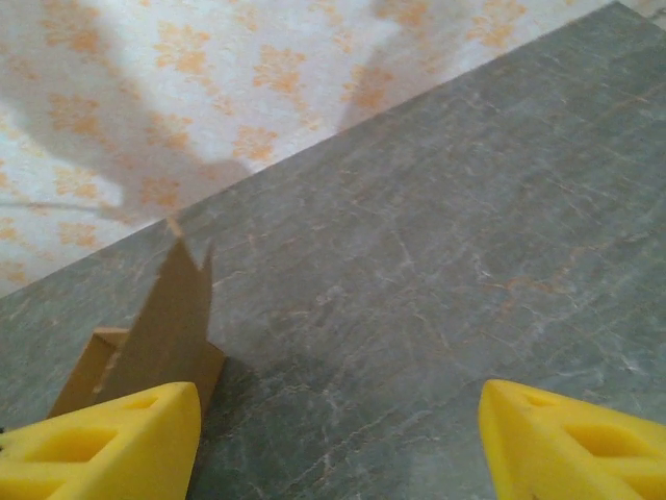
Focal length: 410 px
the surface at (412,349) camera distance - 29 cm
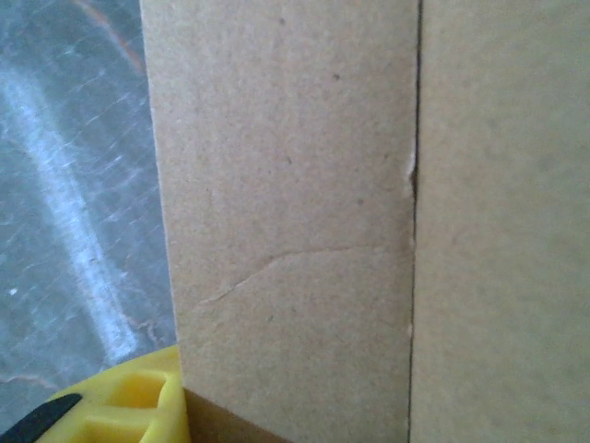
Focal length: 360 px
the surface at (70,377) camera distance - 22 cm
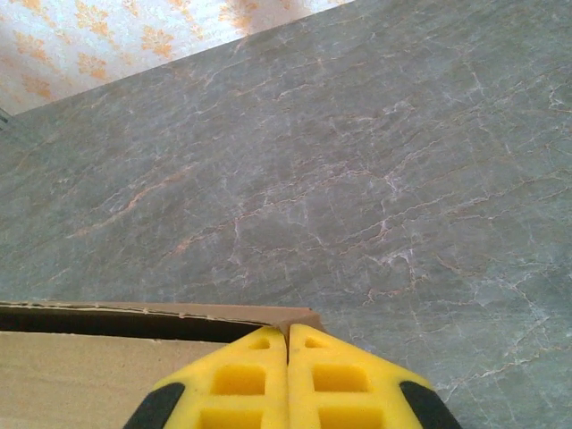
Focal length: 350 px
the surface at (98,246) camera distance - 40 cm
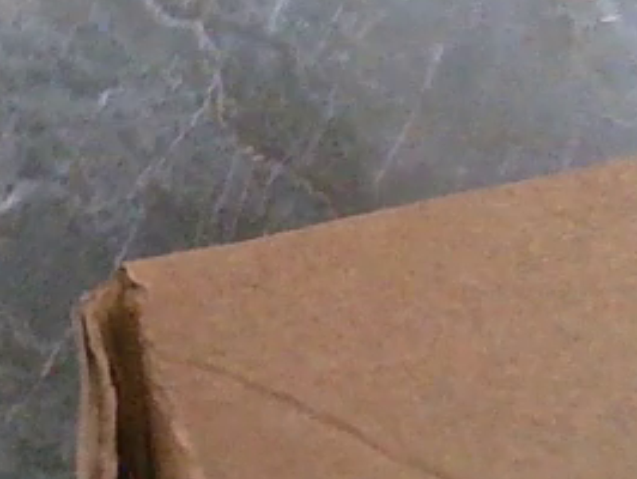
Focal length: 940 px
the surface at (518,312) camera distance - 7 cm
